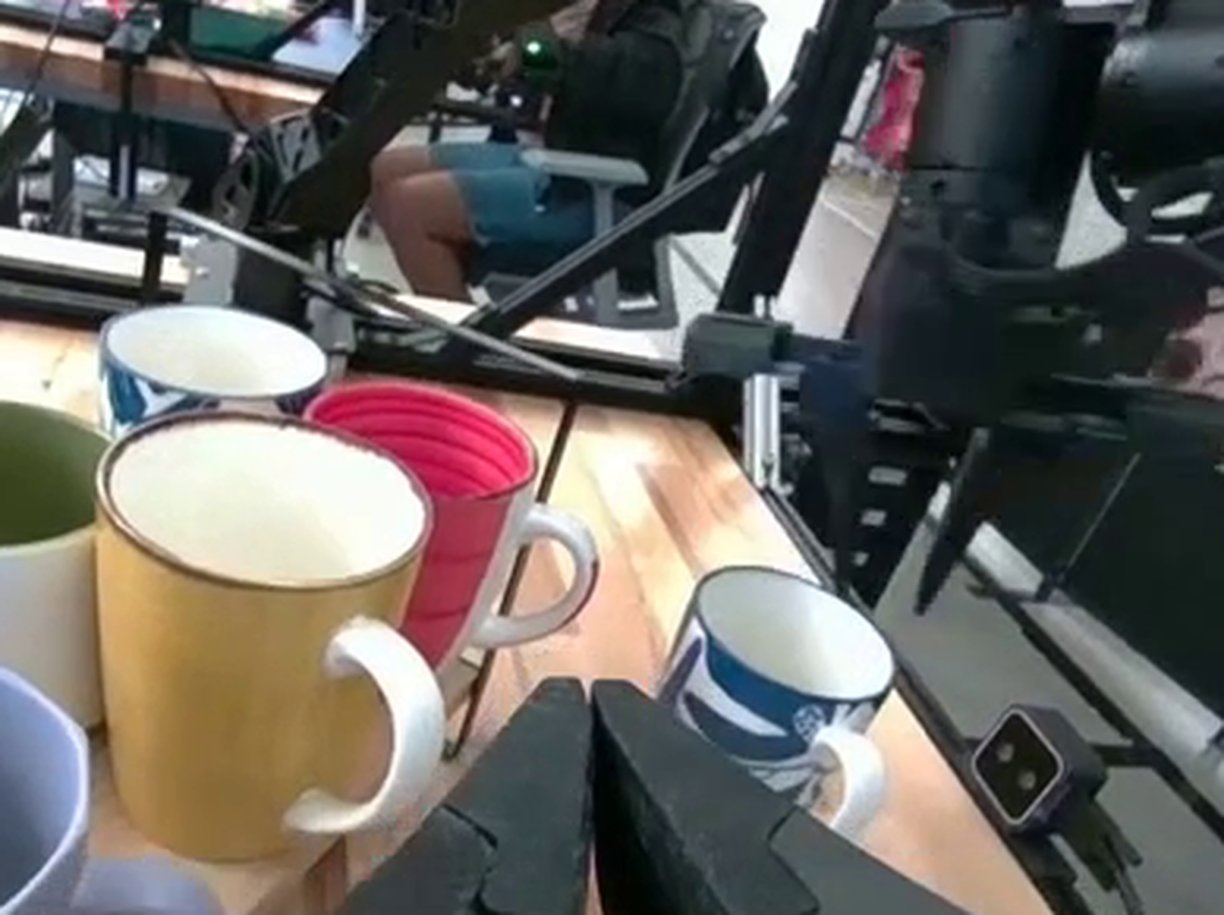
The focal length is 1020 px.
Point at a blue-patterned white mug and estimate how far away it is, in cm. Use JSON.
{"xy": [193, 356], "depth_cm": 38.8}
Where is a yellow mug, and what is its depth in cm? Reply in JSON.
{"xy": [278, 715], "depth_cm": 28.3}
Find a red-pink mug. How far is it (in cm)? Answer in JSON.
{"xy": [457, 444], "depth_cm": 39.1}
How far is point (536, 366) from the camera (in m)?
0.797
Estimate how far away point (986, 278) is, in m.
0.321
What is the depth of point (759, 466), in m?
0.767
